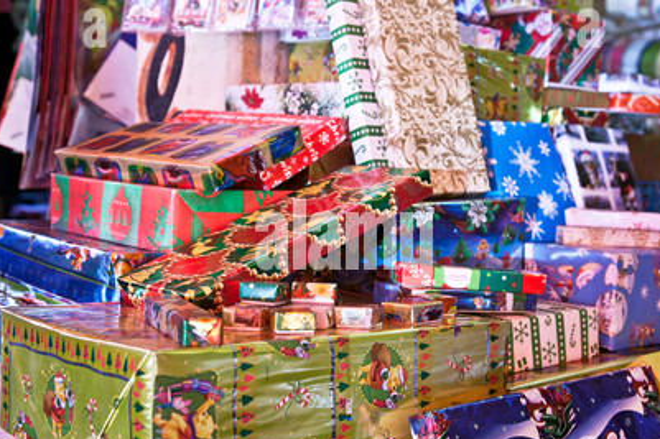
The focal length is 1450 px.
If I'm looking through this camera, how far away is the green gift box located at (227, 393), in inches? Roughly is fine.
51 inches
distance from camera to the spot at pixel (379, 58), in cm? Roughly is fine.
170 centimeters
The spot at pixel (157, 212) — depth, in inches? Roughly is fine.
61 inches
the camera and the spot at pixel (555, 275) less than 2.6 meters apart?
yes
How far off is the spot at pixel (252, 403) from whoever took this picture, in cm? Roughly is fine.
130 centimeters
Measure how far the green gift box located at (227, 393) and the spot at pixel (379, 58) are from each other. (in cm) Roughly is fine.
57 centimeters
